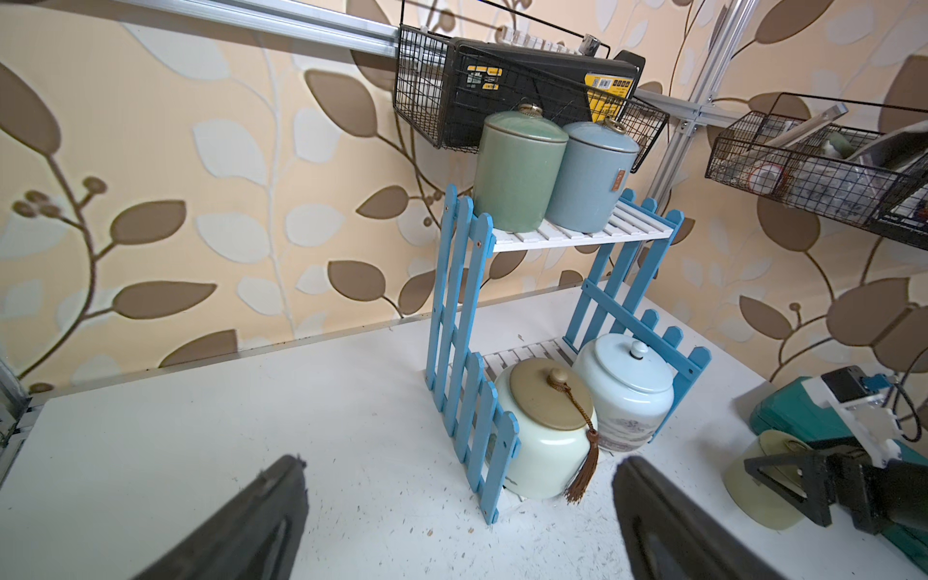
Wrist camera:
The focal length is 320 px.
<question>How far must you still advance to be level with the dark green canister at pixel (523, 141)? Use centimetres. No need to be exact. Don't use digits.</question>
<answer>twenty-four centimetres</answer>
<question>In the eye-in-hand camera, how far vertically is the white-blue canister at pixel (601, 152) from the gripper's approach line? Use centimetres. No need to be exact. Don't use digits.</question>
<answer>up by six centimetres</answer>
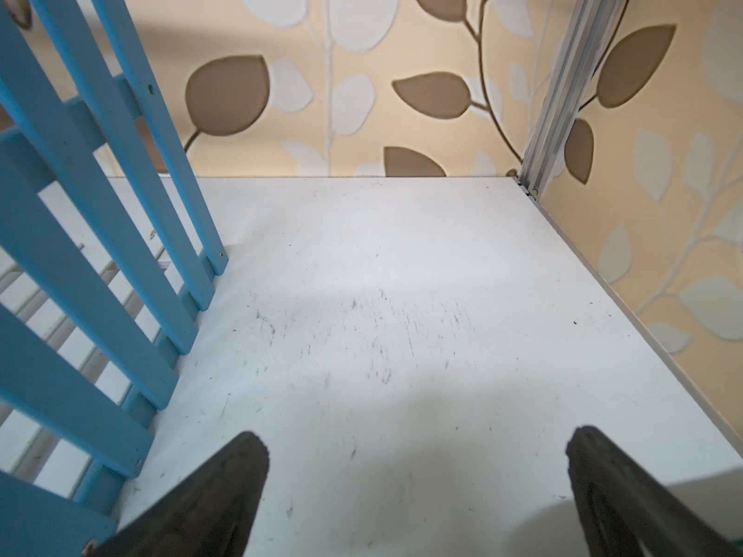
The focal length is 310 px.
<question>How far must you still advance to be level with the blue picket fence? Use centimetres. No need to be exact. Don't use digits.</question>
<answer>three centimetres</answer>
